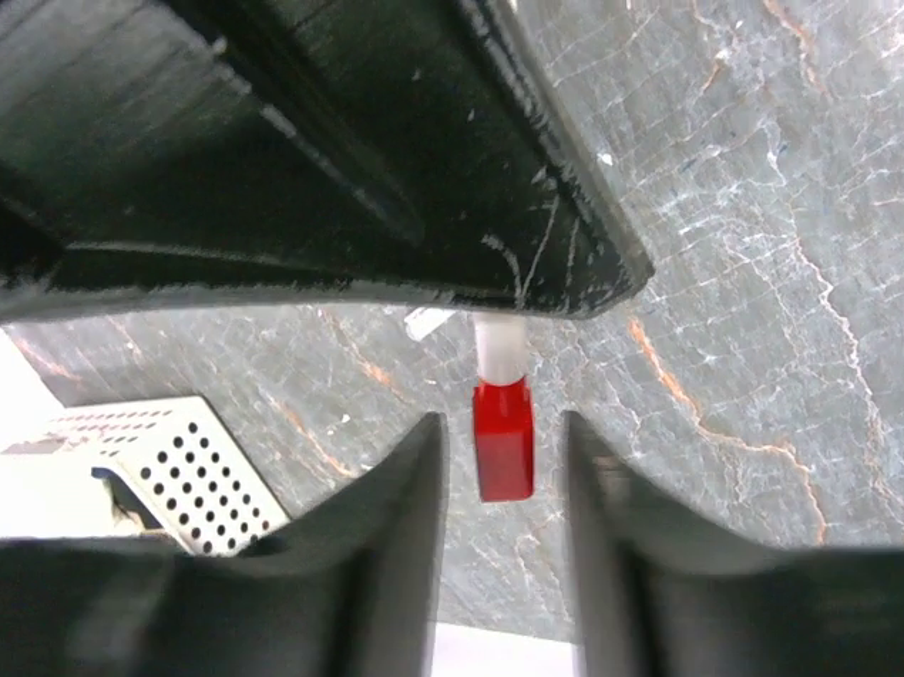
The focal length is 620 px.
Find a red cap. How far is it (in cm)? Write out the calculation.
Pixel: (503, 416)
Endpoints: (476, 442), (533, 438)
Apparent size = √((533 − 476)² + (442 − 438)²) = 57 px
Real size ≈ 1.1 cm
Depth = focal length × real size ÷ apparent size = 620 × 1.1 ÷ 57 = 12.0 cm
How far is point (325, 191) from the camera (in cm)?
7.5
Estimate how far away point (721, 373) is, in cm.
29.9
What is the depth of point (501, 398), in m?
0.114
